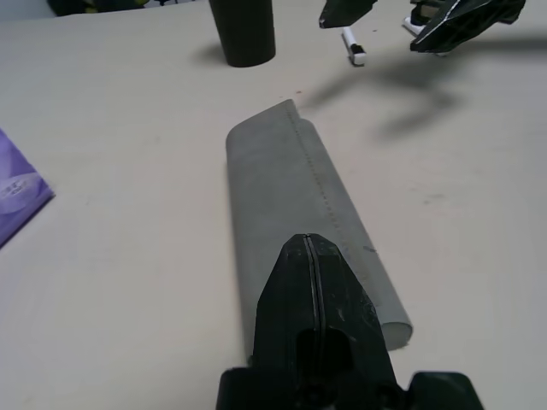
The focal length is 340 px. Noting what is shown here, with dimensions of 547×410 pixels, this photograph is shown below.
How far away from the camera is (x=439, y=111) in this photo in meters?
0.254

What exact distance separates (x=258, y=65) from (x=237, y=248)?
0.272m

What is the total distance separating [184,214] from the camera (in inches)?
8.38

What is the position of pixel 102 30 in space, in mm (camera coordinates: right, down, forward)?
(-320, -335, 619)

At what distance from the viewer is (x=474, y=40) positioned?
0.337m

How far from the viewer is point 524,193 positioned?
183 millimetres

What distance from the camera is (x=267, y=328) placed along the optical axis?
0.263 feet

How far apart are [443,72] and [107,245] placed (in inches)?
12.14

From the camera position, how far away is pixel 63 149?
30.1 centimetres

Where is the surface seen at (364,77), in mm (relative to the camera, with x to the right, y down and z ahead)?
(85, -124, 315)

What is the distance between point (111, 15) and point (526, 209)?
0.831 metres

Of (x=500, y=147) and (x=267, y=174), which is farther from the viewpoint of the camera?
(x=500, y=147)

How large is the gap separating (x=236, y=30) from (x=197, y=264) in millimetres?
275

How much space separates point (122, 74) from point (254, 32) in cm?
18.4

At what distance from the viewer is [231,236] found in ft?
0.632

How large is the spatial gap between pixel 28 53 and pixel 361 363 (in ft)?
2.407

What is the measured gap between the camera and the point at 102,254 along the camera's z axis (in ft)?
0.651

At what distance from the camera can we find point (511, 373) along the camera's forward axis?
12.2 centimetres

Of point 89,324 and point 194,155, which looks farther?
point 194,155

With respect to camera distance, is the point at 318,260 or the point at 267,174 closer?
the point at 318,260

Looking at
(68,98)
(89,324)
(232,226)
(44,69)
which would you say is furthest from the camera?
(44,69)

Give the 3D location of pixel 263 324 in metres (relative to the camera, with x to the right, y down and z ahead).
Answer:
(-0.003, 0.028, 0.081)

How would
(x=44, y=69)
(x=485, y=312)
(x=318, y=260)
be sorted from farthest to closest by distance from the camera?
1. (x=44, y=69)
2. (x=485, y=312)
3. (x=318, y=260)
